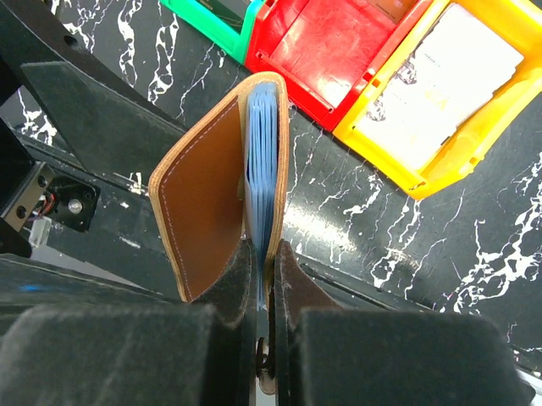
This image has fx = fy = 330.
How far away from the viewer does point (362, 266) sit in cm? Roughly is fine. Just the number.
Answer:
41
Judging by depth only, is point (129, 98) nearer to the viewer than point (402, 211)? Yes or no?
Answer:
Yes
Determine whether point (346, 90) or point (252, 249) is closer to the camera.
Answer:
point (252, 249)
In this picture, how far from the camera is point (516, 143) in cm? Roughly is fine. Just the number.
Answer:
36
